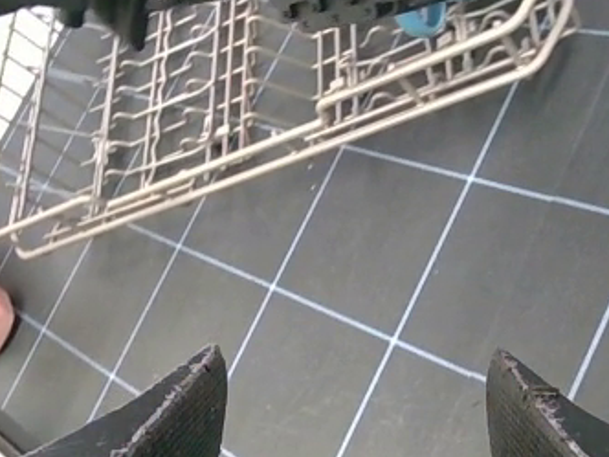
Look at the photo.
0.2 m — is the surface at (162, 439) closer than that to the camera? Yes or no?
yes
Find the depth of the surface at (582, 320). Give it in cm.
35.8 cm.
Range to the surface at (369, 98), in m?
Roughly 0.501 m from the viewpoint.
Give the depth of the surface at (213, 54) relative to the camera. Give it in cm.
The surface at (213, 54) sits about 61.0 cm away.
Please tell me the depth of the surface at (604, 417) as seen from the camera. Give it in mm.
Estimated at 333 mm.
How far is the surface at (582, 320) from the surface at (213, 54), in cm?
38.2 cm or so.
